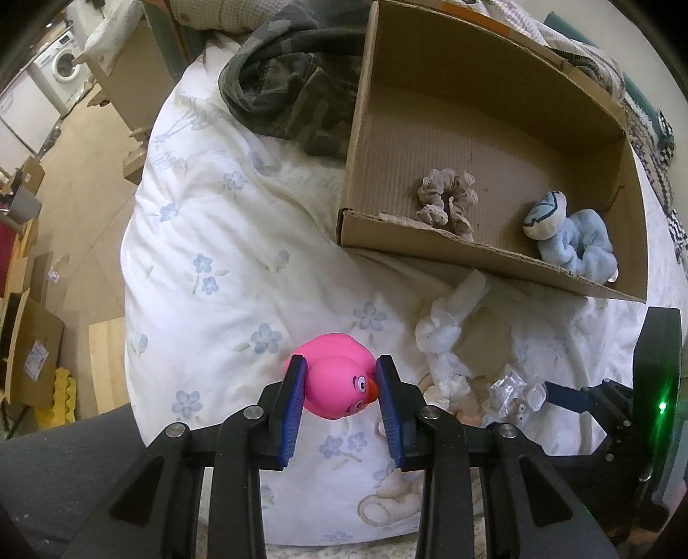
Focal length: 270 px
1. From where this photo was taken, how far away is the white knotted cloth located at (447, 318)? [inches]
6.4 inches.
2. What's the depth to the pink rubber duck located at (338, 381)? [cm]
10.9 centimetres.
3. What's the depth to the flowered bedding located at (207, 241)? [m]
0.183 metres.
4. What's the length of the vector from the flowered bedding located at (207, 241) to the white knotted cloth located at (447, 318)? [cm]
18.3 centimetres.
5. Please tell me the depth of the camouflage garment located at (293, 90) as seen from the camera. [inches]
7.1 inches.
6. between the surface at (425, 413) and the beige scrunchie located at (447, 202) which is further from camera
The beige scrunchie located at (447, 202).
